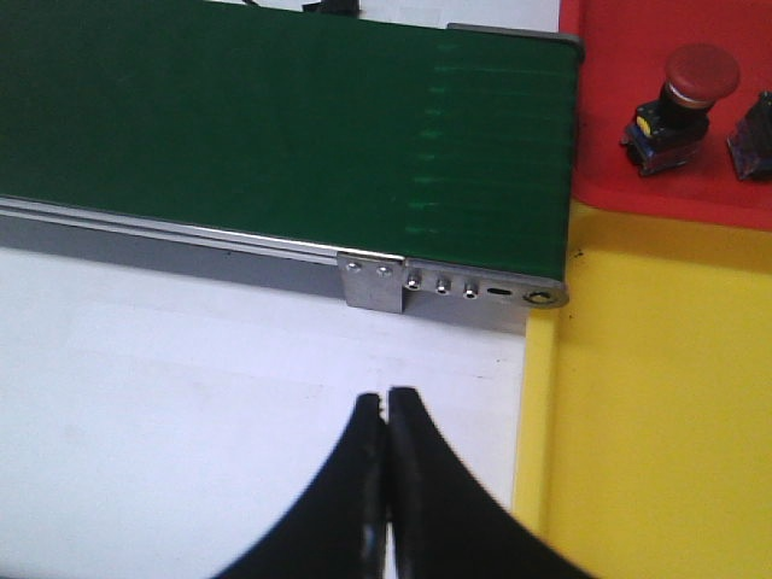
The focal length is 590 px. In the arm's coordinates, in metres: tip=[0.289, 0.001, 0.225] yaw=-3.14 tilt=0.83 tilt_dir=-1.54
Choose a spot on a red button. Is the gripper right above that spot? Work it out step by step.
Red button: pixel (682, 101)
Where the gripper would land: (413, 525)
Error right in the image: about 0.150 m
Error up in the image: about 0.200 m
Image right, in the arm's axes = (cos(yaw), sin(yaw)) = (cos(-3.14), sin(-3.14)) = (-1.000, -0.002)
Image up, in the arm's axes = (-sin(yaw), cos(yaw)) = (0.002, -1.000)
Move = error right * image right + error up * image up = 0.150 * (-1.000, -0.002) + 0.200 * (0.002, -1.000) = (-0.150, -0.200) m
Target = tip + move = (0.289, 0.001) + (-0.150, -0.200) = (0.139, -0.199) m
Length of the move = sqrt((-0.150)^2 + (-0.200)^2) = 0.250 m
Lined up (within 0.02 m)? 0.250 >= 0.02, so no
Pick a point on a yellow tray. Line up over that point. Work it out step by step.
Yellow tray: pixel (653, 410)
Where the gripper would land: (413, 525)
Error right in the image: about 0.129 m
Error up in the image: about 0.054 m
Image right, in the arm's axes = (cos(yaw), sin(yaw)) = (cos(-3.14), sin(-3.14)) = (-1.000, -0.002)
Image up, in the arm's axes = (-sin(yaw), cos(yaw)) = (0.002, -1.000)
Move = error right * image right + error up * image up = 0.129 * (-1.000, -0.002) + 0.054 * (0.002, -1.000) = (-0.129, -0.054) m
Target = tip + move = (0.289, 0.001) + (-0.129, -0.054) = (0.160, -0.053) m
Length of the move = sqrt((-0.129)^2 + (-0.054)^2) = 0.140 m
Already lined up (within 0.02 m)? 0.140 >= 0.02, so no
